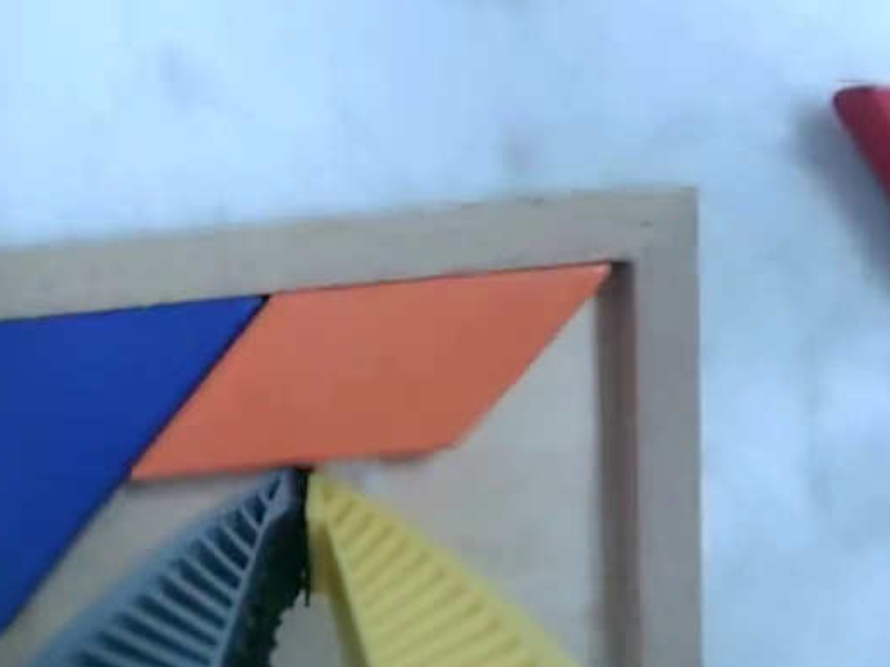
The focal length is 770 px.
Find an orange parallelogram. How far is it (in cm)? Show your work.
Position in the image: (379, 369)
Edge pixels: (362, 284), (379, 455)
Size in pixels = √((379 - 362)² + (455 - 284)²) = 172 px
Real size ≈ 2.5 cm
Depth = focal length · real size / size in pixels = 770 · 2.5 / 172 = 11.2 cm
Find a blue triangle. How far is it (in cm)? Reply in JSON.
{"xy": [55, 400], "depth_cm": 11.3}
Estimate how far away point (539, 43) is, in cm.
11.5
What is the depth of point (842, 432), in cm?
12.3
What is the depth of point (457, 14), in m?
0.114
